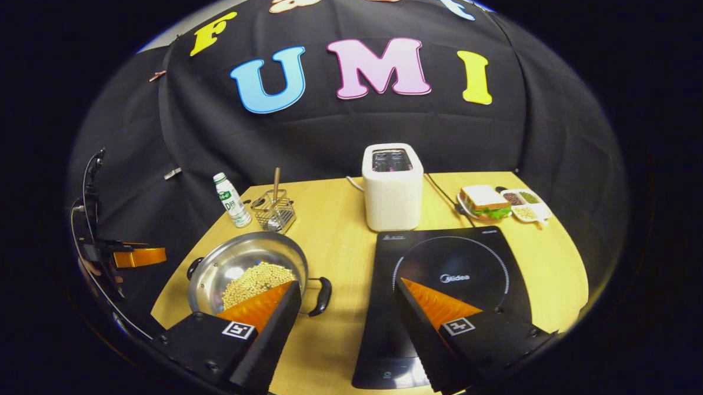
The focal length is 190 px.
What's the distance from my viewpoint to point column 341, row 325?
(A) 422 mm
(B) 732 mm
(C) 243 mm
C

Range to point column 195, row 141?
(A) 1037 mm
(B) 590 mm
B

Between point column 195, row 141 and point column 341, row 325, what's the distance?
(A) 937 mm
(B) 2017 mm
A

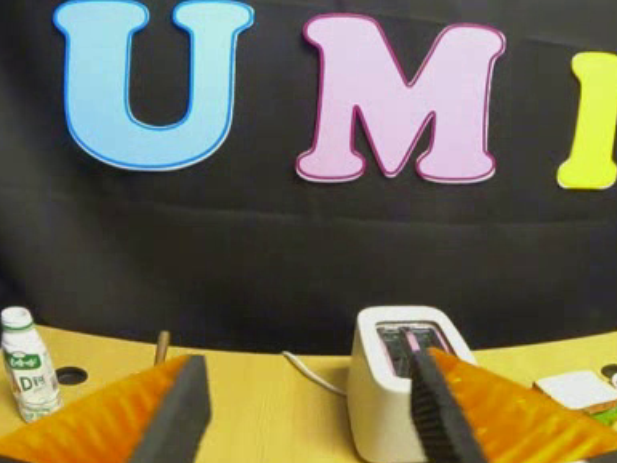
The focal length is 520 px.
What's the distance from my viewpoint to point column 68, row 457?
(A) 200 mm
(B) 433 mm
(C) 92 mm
C

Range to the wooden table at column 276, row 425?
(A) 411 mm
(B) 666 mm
B

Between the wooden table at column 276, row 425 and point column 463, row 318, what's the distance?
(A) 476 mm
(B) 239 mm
A

